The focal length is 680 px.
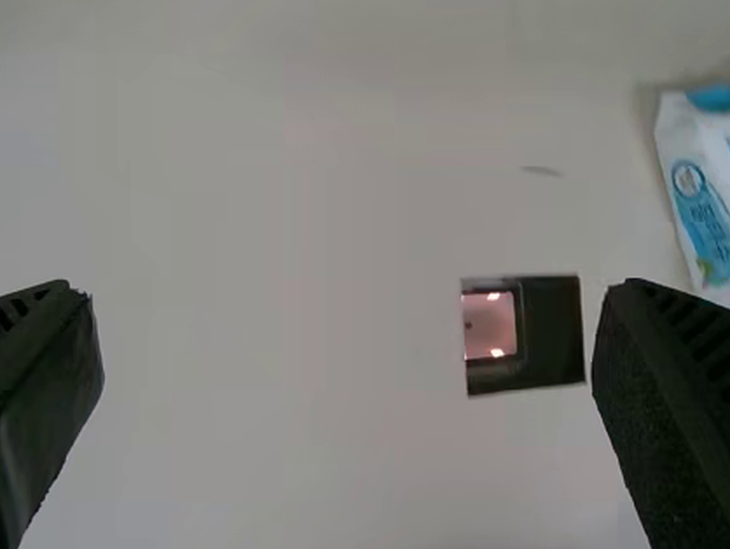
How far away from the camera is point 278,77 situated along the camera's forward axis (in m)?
0.34

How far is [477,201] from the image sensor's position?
0.36m

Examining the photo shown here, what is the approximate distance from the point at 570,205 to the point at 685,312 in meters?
0.28

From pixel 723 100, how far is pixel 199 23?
30.3 cm

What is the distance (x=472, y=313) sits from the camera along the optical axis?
35.6cm

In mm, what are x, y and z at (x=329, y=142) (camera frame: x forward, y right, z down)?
(340, -18, -66)

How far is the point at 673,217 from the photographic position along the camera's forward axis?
0.39 metres

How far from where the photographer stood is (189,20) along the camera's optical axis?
32.5cm

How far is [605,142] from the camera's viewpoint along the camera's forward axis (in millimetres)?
381

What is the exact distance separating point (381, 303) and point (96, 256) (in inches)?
5.30

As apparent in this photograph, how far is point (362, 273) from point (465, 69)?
125mm

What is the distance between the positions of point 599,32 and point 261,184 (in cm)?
21.8

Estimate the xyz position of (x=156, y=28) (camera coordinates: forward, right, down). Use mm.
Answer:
(321, -99, -117)

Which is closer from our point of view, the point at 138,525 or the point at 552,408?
the point at 138,525

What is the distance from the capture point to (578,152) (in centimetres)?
37.7

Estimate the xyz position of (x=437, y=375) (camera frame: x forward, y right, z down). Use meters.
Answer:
(0.349, 0.037, 0.051)

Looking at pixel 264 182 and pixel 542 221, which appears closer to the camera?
pixel 264 182

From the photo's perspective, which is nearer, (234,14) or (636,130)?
(234,14)

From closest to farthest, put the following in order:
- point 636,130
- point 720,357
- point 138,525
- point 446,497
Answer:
point 720,357 → point 138,525 → point 446,497 → point 636,130

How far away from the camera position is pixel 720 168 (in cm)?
36.2

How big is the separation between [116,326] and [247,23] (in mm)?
157

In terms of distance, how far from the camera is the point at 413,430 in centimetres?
34.5

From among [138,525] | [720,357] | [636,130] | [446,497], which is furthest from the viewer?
[636,130]
